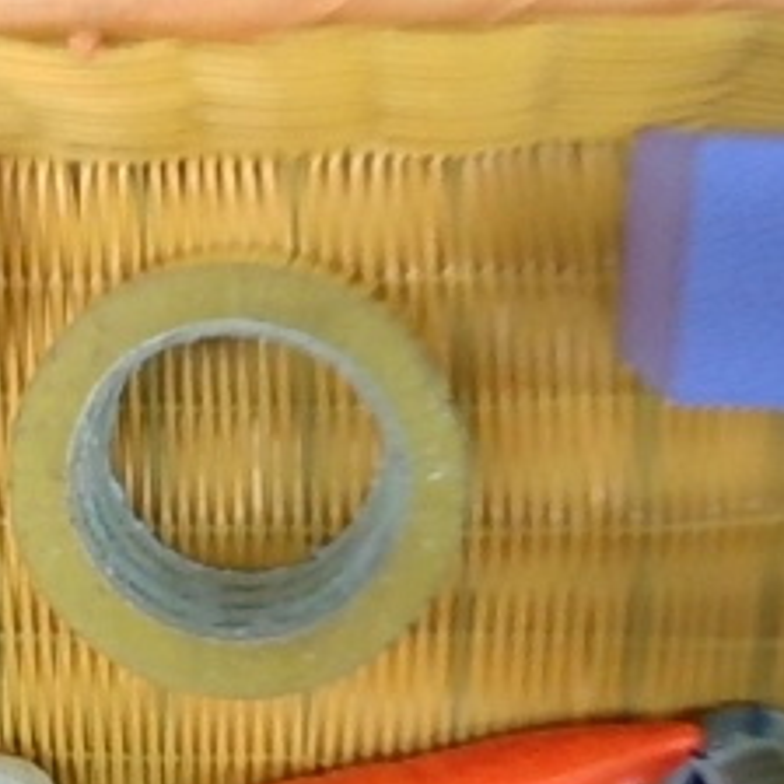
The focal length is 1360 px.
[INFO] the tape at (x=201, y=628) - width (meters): 0.111
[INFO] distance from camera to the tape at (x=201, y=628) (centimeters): 34.6
